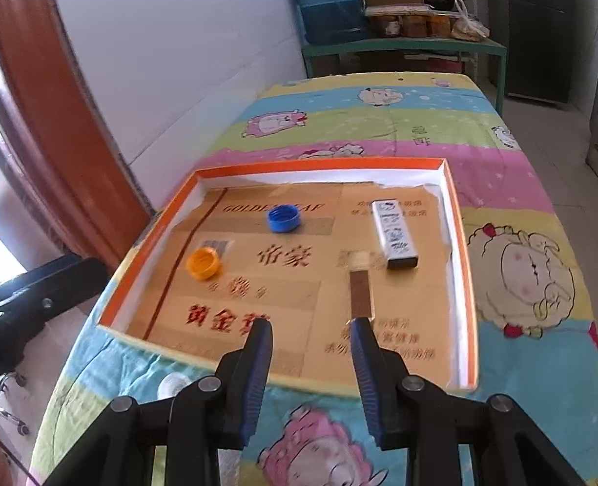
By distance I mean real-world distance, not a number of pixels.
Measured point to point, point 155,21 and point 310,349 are 50.0 centimeters apart.
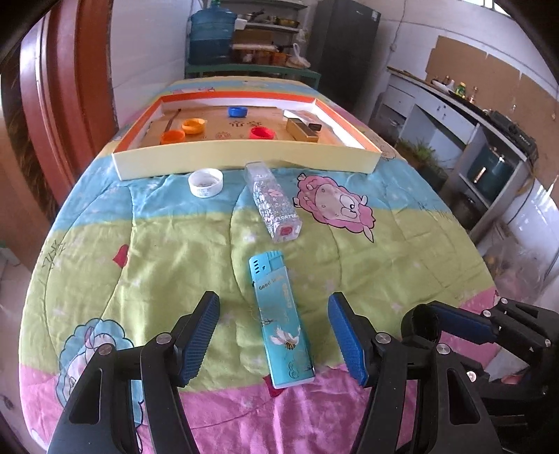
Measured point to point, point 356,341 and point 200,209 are 14.3 centimeters apart.
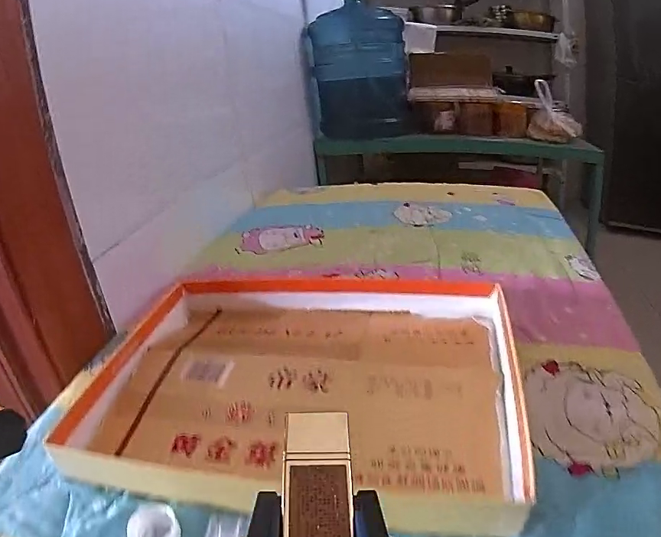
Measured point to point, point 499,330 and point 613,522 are 18.4 centimeters apart.
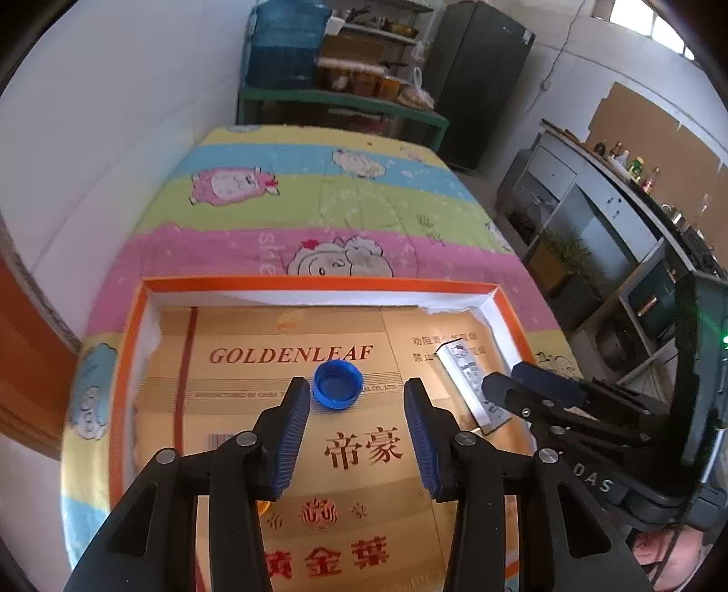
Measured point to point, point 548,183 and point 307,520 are 156.9 centimeters apart.
